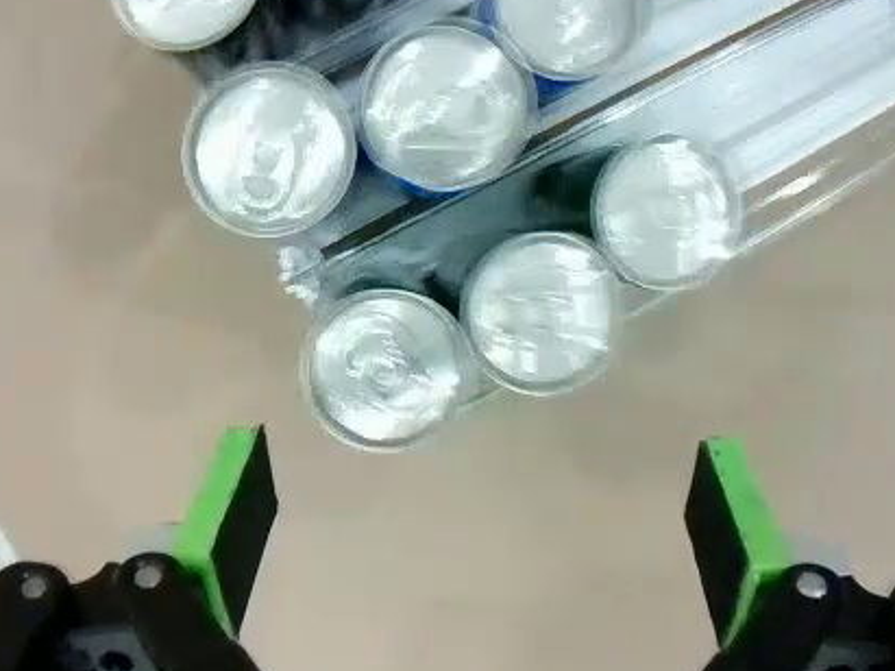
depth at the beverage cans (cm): 23.4
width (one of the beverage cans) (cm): 5.6
